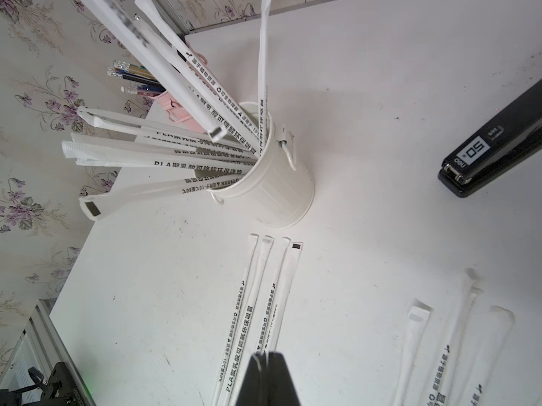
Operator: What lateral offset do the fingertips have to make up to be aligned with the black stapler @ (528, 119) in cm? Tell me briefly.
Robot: For the black stapler @ (528, 119): 20.0cm to the right.
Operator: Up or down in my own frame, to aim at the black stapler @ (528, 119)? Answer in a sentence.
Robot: Camera frame says up.
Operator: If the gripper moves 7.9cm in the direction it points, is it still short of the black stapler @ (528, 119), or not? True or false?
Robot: True
